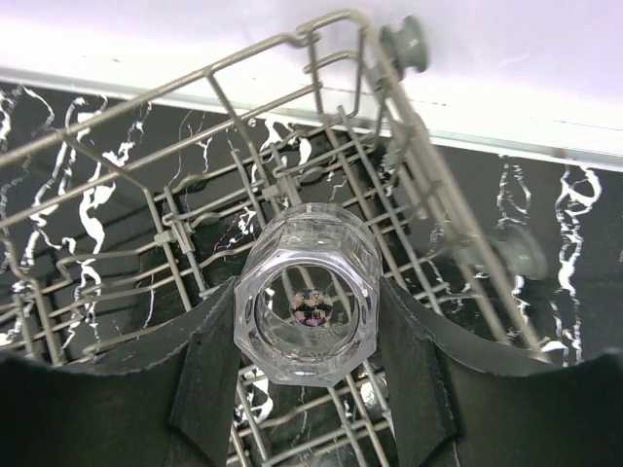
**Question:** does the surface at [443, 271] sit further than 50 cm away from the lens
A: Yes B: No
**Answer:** B

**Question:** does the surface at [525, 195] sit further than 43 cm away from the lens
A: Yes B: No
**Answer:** B

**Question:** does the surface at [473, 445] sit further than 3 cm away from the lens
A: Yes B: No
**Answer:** A

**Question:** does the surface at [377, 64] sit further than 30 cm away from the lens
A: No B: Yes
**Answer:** A

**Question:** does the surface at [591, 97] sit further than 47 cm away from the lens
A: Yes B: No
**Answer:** B

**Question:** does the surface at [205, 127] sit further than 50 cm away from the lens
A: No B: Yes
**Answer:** A

